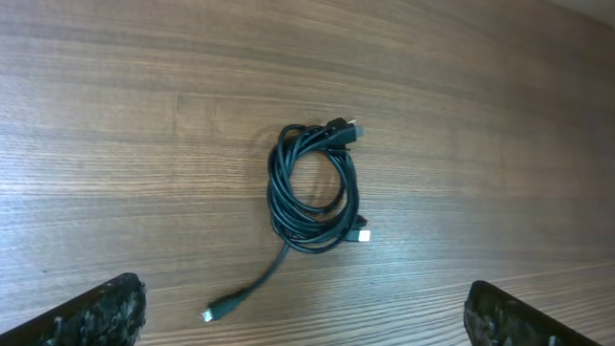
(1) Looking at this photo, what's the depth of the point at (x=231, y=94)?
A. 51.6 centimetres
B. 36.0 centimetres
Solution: B
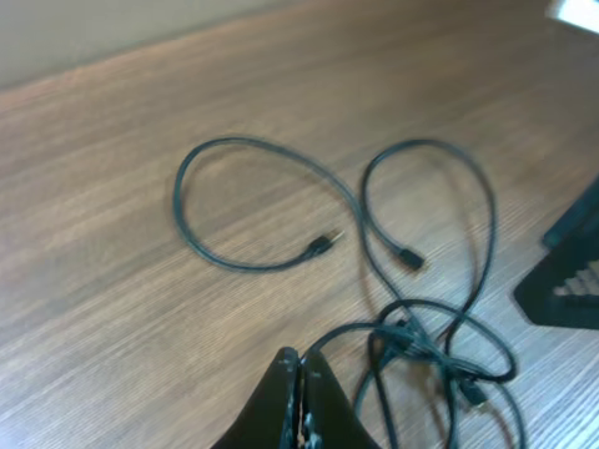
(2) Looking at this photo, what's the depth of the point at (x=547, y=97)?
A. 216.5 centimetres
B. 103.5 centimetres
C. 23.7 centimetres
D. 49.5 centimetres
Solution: D
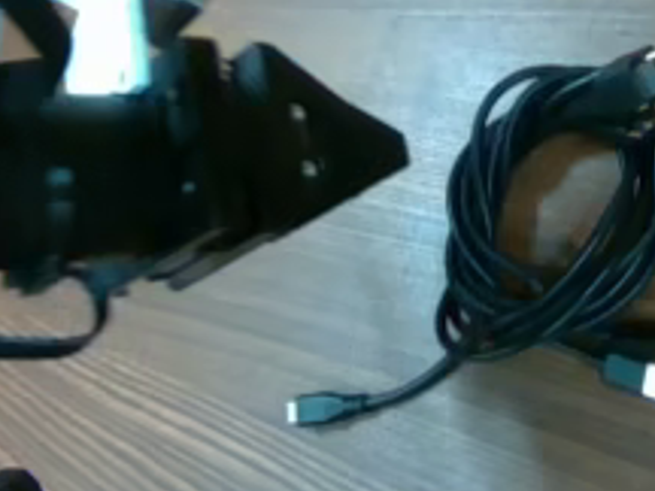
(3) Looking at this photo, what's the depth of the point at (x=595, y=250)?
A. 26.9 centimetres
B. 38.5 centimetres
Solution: B
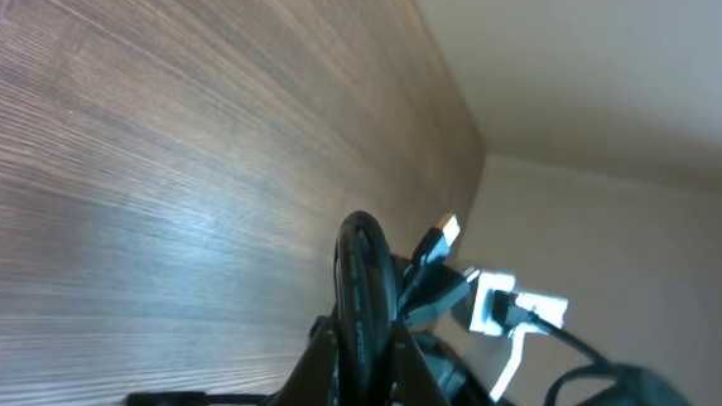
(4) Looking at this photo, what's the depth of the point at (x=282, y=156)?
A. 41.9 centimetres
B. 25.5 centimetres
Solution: A
